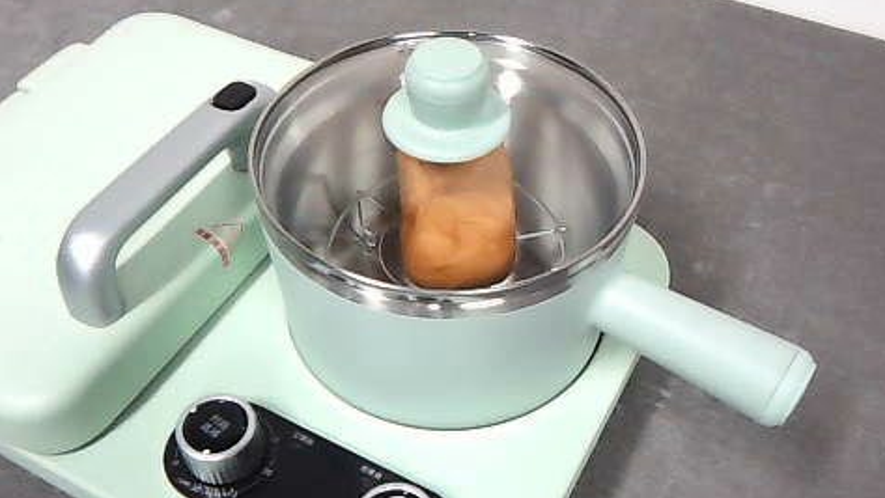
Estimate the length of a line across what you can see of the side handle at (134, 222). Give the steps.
Real span ≈ 13.2 cm
Edges: (65, 304), (252, 84)
Span in pixels = sqrt((252 - 65)^2 + (304 - 84)^2) = 289 px
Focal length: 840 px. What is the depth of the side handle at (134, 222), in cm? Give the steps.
Distance from the camera = focal length * real span / span in pixels = 840 * 13.2 / 289 = 38.4 cm
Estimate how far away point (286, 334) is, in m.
0.40
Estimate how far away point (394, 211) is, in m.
0.40
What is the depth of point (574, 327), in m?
0.33
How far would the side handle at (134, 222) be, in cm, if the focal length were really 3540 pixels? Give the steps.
Distance from the camera = focal length * real span / span in pixels = 3540 * 13.2 / 289 = 161.7 cm
